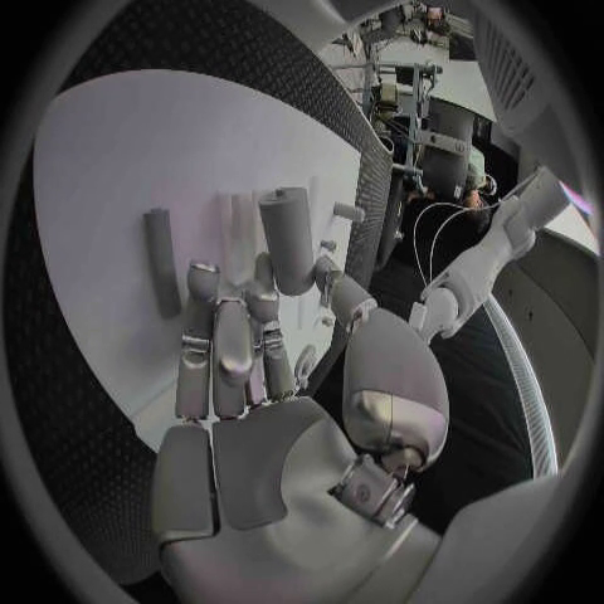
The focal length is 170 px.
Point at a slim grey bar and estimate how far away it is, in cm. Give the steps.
Pixel: (161, 261)
Edges: (154, 209), (169, 319)
Span in the image = sqrt((169 - 154)^2 + (319 - 209)^2) = 111 px
Real span: about 5.8 cm
Depth = focal length * real span / span in the image = 170 * 5.8 / 111 = 8.9 cm
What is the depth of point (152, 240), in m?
0.075
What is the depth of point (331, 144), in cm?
18.4
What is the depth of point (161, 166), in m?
0.065
